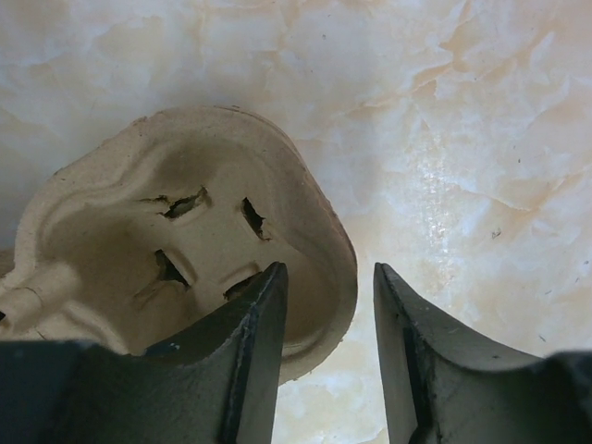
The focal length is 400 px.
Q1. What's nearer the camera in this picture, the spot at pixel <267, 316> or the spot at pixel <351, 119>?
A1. The spot at pixel <267, 316>.

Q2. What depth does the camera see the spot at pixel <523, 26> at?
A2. Around 0.198 metres.

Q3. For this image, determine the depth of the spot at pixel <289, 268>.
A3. Around 0.158 metres.

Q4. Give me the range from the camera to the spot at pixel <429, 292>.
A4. Around 0.236 metres.

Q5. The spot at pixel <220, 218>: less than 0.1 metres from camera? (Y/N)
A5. N.

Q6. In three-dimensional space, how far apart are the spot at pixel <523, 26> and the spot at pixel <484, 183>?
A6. Around 0.084 metres.

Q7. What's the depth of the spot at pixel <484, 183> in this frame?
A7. Around 0.219 metres.

